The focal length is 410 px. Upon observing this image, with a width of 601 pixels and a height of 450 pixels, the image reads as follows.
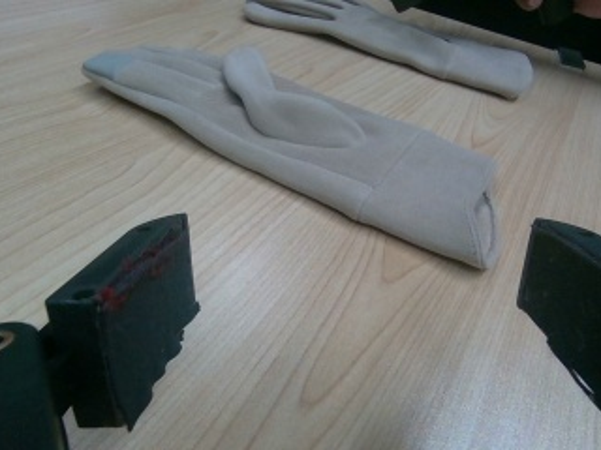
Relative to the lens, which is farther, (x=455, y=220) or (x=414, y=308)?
(x=455, y=220)

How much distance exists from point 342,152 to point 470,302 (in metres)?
0.10

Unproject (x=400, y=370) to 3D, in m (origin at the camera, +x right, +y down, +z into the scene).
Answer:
(0.033, 0.048, 0.134)

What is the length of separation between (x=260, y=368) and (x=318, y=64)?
242mm

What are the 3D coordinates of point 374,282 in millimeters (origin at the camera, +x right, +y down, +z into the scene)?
(29, 23, 160)

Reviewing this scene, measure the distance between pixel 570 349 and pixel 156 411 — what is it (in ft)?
0.35

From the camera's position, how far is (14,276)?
0.15m

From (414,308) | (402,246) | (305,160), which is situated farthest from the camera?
(305,160)

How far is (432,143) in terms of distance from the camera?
0.728 ft

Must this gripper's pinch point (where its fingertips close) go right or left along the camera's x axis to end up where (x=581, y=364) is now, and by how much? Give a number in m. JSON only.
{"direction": "right", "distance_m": 0.039}

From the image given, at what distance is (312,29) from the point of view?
1.131ft

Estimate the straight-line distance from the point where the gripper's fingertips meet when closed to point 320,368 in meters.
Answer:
0.04

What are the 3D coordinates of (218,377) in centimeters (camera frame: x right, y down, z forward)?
(-2.5, 4.7, 12.7)

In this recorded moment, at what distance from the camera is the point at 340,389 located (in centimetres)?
12.7

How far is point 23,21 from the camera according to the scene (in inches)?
12.20

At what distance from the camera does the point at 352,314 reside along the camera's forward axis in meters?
0.15

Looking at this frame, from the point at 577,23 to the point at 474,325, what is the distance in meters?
0.41

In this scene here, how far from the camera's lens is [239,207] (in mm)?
184

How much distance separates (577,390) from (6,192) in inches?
9.21

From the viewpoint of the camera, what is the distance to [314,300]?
15.1 cm

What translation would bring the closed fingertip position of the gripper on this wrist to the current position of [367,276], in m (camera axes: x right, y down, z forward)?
(0.012, 0.013, 0.049)

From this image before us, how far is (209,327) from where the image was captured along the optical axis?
13.9cm

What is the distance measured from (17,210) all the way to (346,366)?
145 millimetres

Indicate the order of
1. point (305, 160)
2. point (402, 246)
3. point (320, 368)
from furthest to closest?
point (305, 160) > point (402, 246) > point (320, 368)

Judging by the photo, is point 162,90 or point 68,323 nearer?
point 68,323

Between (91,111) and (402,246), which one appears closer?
(402,246)

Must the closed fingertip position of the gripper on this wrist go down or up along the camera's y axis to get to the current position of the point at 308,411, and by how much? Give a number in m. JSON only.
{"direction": "down", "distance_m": 0.048}
